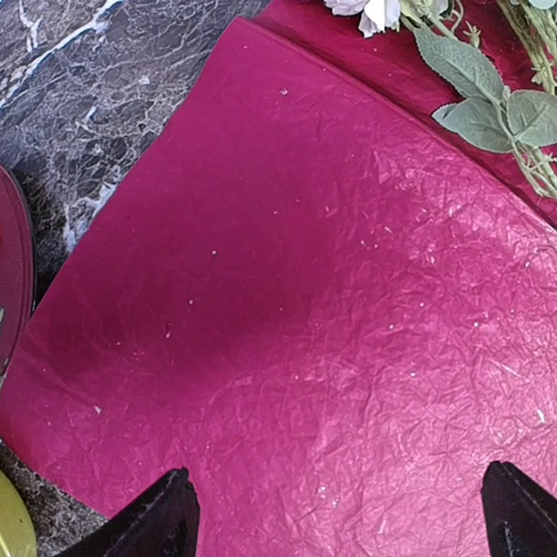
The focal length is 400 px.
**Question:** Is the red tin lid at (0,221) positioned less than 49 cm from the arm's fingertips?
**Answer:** yes

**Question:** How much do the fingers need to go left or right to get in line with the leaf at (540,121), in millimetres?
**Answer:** 95 mm right

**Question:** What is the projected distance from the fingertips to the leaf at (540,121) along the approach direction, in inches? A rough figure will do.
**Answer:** ~5 in

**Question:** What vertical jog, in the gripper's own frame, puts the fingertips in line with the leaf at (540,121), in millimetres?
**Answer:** 90 mm up

